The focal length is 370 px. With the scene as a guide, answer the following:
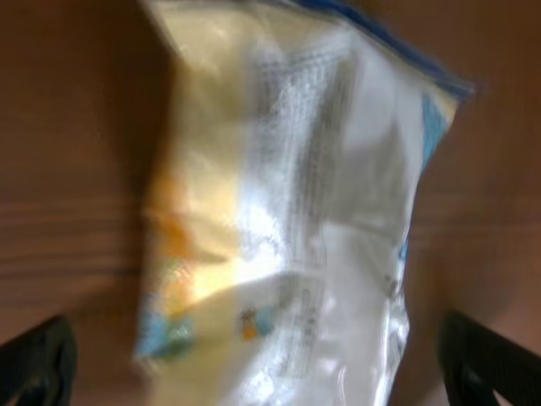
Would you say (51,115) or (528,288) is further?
(528,288)

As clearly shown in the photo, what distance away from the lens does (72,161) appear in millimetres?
135

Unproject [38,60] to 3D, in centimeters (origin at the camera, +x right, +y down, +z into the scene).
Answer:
(-8.1, -5.0, 12.4)

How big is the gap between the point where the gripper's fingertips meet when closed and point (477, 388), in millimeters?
52

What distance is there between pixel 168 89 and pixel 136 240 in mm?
63

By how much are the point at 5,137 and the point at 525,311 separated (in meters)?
0.35

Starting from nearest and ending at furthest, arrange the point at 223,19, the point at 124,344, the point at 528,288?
1. the point at 223,19
2. the point at 124,344
3. the point at 528,288

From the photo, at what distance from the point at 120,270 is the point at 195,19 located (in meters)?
0.10

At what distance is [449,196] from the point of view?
0.740 feet

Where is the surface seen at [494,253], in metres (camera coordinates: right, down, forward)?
(0.155, 0.035, 0.256)

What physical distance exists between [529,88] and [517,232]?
99 millimetres

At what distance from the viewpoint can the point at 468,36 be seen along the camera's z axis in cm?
20.6

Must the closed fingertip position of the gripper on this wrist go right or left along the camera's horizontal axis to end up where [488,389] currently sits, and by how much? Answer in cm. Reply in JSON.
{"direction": "right", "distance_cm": 5.0}

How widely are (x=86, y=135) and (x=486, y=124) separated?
0.22 meters

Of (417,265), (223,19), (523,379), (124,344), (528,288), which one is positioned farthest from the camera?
(528,288)

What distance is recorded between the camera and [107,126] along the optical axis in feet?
0.45

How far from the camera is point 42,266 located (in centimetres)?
13.8

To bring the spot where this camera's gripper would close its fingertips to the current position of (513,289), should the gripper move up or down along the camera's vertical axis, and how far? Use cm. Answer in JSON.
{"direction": "down", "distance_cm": 3.0}

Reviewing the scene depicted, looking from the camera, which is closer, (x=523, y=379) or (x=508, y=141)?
(x=523, y=379)

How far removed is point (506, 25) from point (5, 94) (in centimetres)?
25.7

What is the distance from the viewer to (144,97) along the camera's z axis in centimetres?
14.1

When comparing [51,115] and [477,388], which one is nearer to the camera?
[477,388]

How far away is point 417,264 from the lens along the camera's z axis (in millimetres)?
226

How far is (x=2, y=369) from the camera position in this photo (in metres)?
0.07

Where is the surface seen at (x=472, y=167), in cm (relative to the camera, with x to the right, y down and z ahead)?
(12.5, -2.2, 23.0)

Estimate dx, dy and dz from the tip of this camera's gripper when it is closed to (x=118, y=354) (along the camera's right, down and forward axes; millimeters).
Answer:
(-62, 32, 61)

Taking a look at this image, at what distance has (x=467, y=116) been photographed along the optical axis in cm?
21.8
